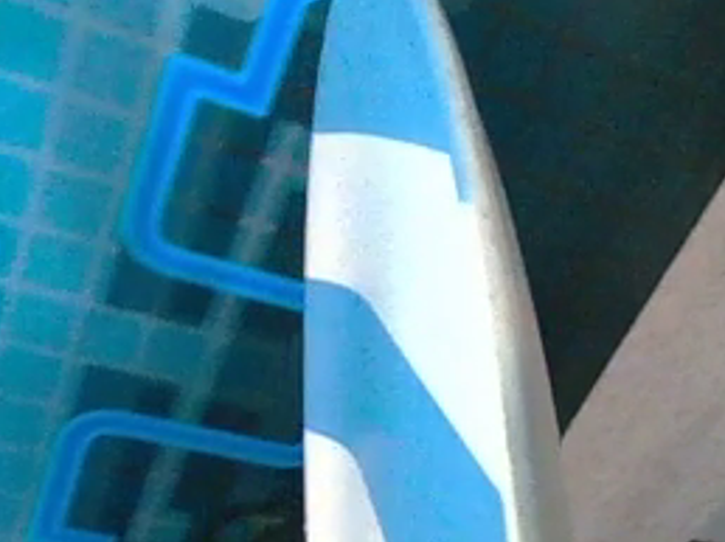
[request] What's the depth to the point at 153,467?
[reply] approx. 688 millimeters
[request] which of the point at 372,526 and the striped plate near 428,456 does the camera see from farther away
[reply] the point at 372,526
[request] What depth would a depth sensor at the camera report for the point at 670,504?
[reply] approx. 570 millimeters
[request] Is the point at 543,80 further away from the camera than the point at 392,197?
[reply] yes
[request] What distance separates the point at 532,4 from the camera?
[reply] approx. 549 millimeters
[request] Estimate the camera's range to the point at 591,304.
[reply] approx. 646 millimeters
